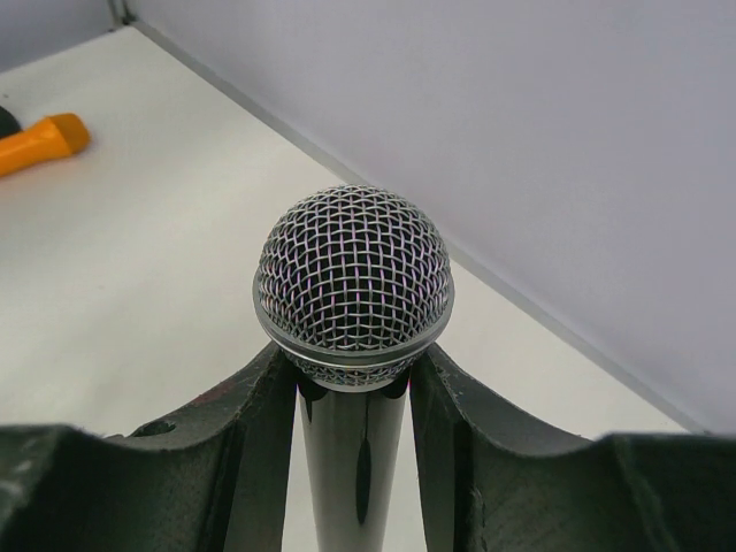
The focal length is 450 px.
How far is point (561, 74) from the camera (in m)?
0.407
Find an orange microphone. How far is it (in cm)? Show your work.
Location: (58, 137)
Opposite edges: (35, 124), (46, 160)
Size in pixels = sqrt((46 - 35)^2 + (160 - 124)^2) = 38 px
True size ≈ 4.2 cm
Distance from the camera = focal length * true size / size in pixels = 450 * 4.2 / 38 = 49.7 cm
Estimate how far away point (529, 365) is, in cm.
53.3
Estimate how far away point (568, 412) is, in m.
0.511
